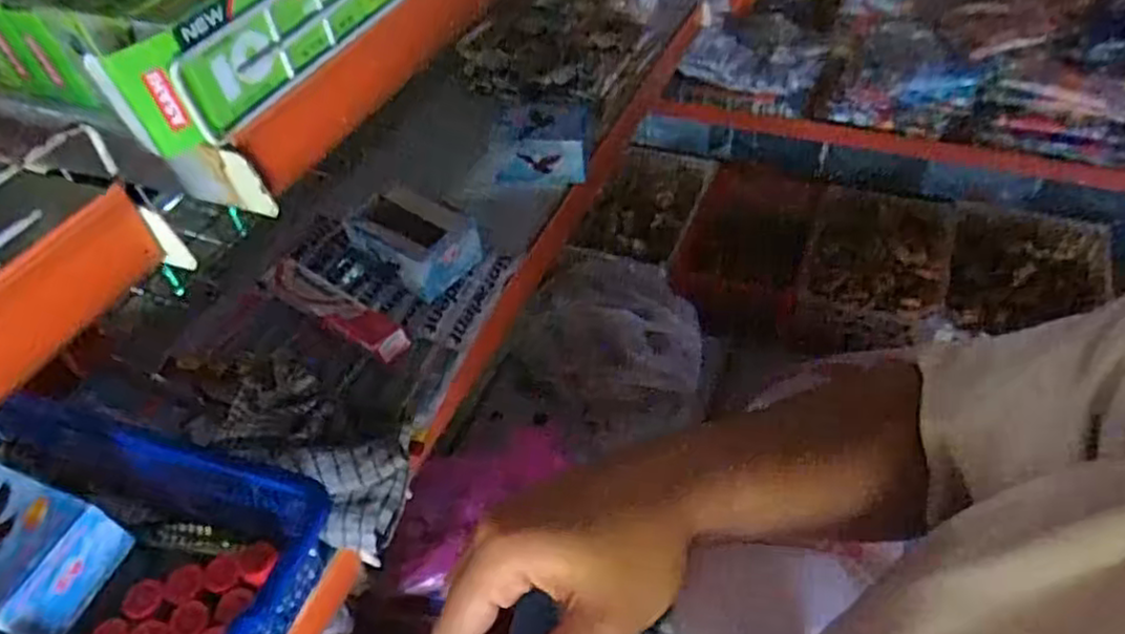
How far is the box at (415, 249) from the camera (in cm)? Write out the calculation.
Opposite edges: (370, 198), (465, 274)
Real size ≈ 11.4 cm
Apparent size = √((465 - 370)² + (274 - 198)²) = 122 px
Focal length ≈ 720 px
Distance = focal length × real size / apparent size = 720 × 11.4 / 122 = 67.3 cm
